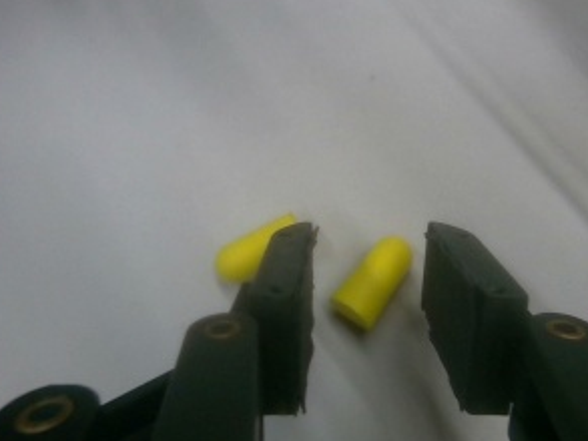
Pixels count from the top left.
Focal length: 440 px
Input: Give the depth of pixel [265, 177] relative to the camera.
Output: 13.3 centimeters.
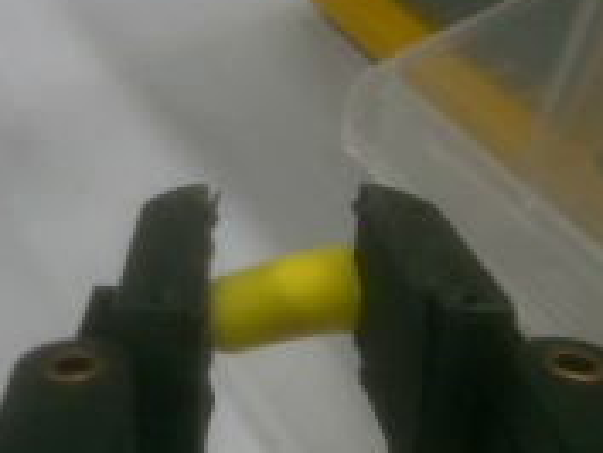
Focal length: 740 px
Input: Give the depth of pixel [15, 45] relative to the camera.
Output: 30.6 centimeters.
